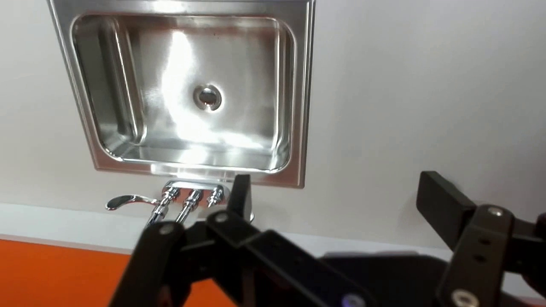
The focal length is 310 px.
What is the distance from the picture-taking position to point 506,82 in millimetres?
517

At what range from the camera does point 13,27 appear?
0.606m

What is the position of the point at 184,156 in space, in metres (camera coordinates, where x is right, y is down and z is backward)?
(-0.215, 0.015, -0.731)

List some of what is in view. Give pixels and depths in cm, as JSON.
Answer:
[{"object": "steel sink", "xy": [305, 107], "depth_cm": 58.2}]

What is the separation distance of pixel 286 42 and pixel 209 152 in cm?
31.1

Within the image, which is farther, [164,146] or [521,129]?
[164,146]

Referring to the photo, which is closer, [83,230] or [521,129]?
[521,129]

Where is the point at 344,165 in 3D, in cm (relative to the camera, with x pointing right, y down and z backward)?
(13.9, 3.1, -62.9)

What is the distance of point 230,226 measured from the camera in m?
0.108

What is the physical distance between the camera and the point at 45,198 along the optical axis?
0.798 meters

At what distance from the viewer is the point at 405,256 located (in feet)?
0.304

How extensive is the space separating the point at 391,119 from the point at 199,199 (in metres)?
0.430

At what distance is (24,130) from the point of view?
2.337ft

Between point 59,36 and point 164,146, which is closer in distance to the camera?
point 59,36

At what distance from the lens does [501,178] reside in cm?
59.4

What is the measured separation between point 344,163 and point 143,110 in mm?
490

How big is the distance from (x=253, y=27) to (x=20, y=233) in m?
0.721

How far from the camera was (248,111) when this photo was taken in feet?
2.349
